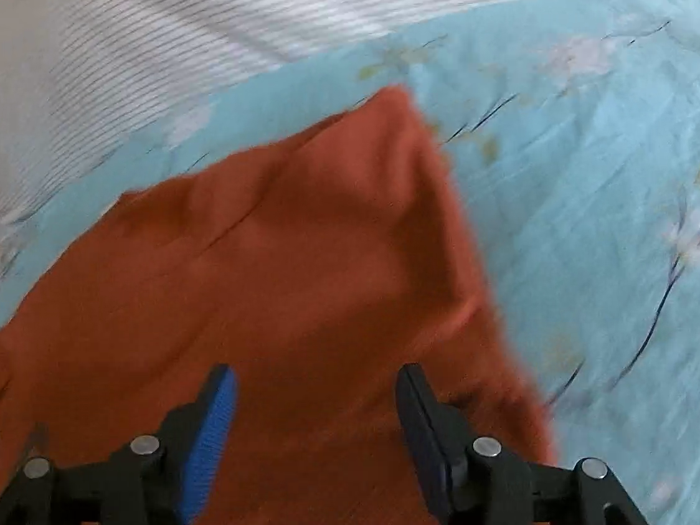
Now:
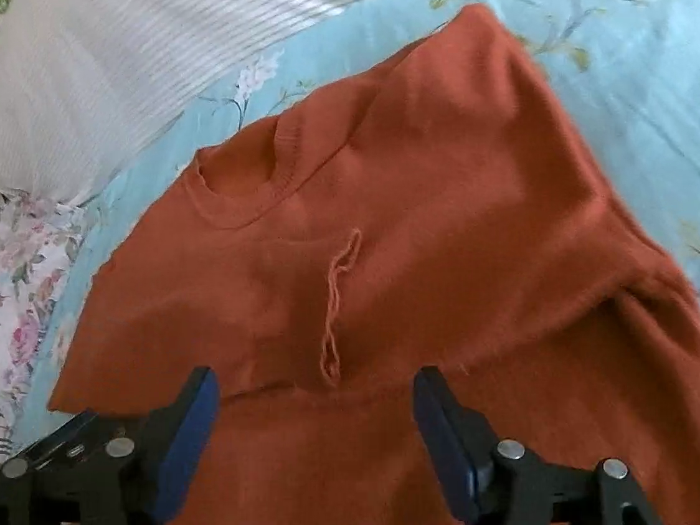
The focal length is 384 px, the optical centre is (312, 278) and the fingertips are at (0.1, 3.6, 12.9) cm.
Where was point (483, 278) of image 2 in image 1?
[345, 365]
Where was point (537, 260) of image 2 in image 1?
[400, 359]
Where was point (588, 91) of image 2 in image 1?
[487, 187]
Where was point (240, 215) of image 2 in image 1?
[153, 265]
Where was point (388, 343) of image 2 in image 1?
[259, 414]
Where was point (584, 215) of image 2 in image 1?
[450, 319]
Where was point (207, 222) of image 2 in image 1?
[125, 265]
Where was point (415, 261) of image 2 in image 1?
[292, 342]
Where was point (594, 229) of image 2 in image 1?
[453, 335]
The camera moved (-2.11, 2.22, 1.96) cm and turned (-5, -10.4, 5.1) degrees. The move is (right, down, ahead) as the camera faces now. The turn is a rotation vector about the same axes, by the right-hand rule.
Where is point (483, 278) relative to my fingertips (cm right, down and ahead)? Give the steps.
Match in image 1: (345, 365)
Lens distortion: too large to triangulate
Estimated depth ≈ 14.2 cm
Right of the camera ≈ 6.8 cm
Down from the camera ≈ 0.0 cm
From the fingertips = (right, down, depth) - fingertips = (6.8, 0.0, 14.2) - (0.1, 3.6, 12.9) = (6.7, -3.6, 1.3) cm
Is that point where the fingertips would close? no
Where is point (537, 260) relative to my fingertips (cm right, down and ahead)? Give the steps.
Match in image 1: (400, 359)
Lens distortion: too large to triangulate
Estimated depth ≈ 12.3 cm
Right of the camera ≈ 8.2 cm
Down from the camera ≈ -0.7 cm
From the fingertips = (right, down, depth) - fingertips = (8.2, -0.7, 12.3) - (0.1, 3.6, 12.9) = (8.1, -4.3, -0.6) cm
Is that point where the fingertips would close? no
